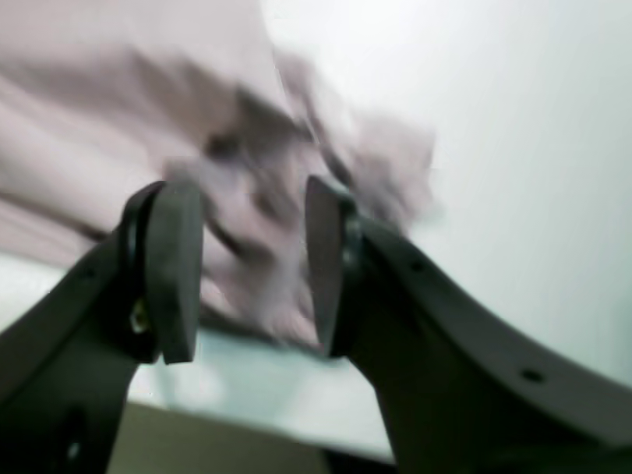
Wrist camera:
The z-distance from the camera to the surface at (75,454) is 6.5 cm.
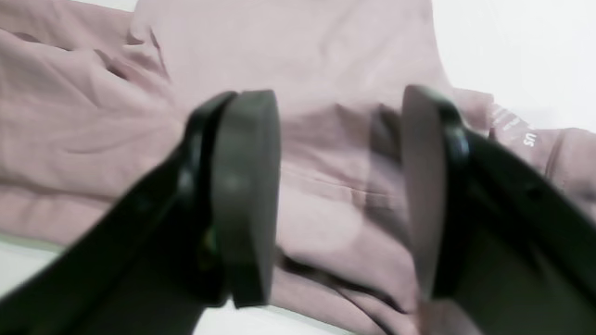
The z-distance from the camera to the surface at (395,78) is 28.1 cm.
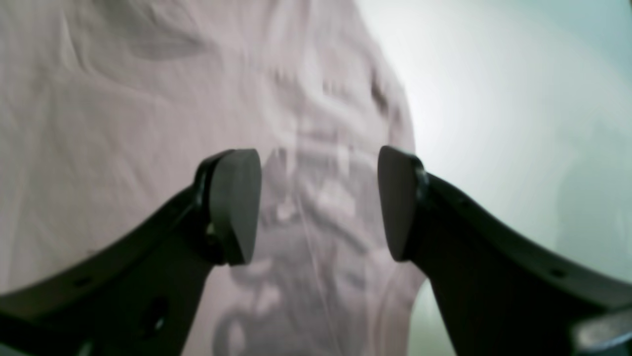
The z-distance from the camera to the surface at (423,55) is 28.2 cm.
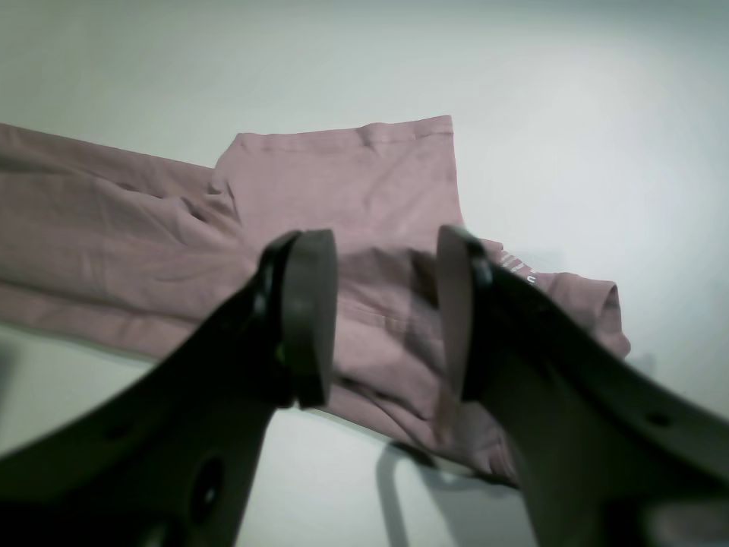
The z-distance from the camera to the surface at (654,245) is 28.9 cm.
